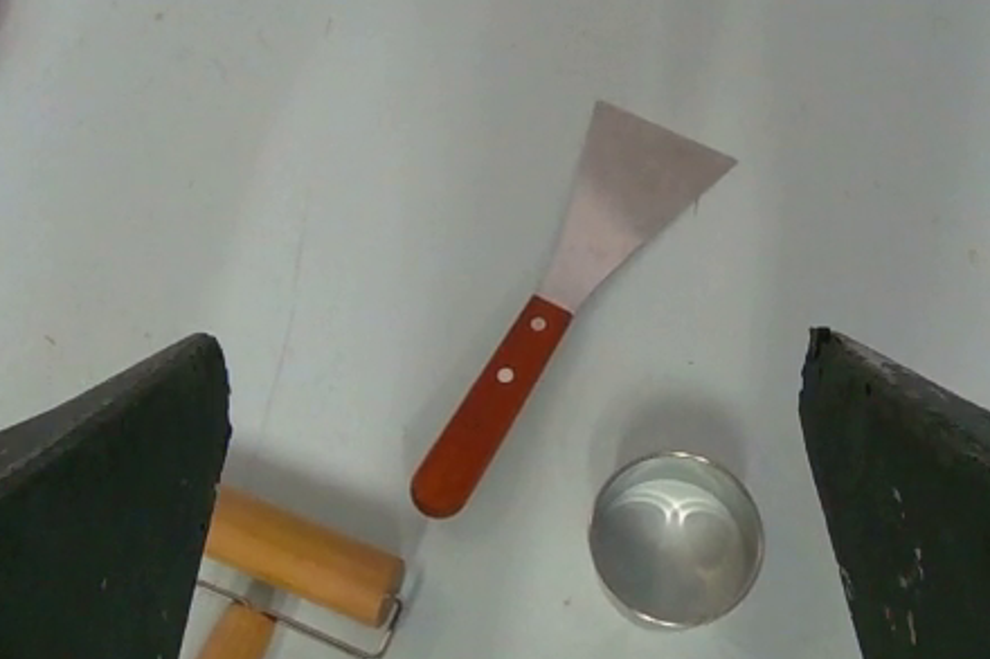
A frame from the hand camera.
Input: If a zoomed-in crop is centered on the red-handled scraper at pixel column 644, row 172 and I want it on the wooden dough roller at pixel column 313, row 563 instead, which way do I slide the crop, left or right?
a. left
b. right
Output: a.
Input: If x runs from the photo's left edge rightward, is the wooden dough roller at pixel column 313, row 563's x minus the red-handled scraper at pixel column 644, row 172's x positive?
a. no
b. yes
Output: a.
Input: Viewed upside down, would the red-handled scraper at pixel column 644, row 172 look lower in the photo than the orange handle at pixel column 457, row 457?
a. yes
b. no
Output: a.
